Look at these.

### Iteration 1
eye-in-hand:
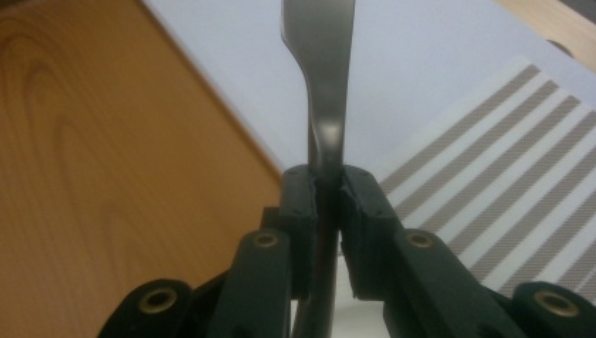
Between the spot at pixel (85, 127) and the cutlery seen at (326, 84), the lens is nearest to the cutlery seen at (326, 84).

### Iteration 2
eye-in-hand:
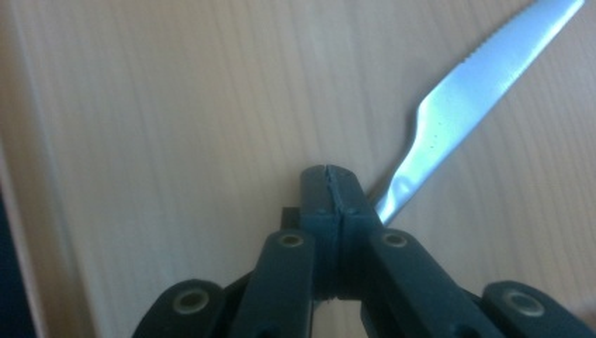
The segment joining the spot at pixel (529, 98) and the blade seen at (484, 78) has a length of 2.2 cm.
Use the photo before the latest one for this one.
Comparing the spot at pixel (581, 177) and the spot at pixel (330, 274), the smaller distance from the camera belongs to the spot at pixel (330, 274).
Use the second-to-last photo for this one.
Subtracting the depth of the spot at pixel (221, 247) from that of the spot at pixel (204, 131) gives 3.8 cm.
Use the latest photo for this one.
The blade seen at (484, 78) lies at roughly 12.1 cm from the camera.
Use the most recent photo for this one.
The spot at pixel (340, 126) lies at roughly 11.7 cm from the camera.
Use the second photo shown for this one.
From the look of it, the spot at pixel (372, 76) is 11.8 cm from the camera.
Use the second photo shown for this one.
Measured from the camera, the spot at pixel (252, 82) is 11.4 cm away.
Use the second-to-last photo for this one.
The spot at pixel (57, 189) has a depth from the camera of 24.5 cm.
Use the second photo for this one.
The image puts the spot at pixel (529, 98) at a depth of 12.4 cm.
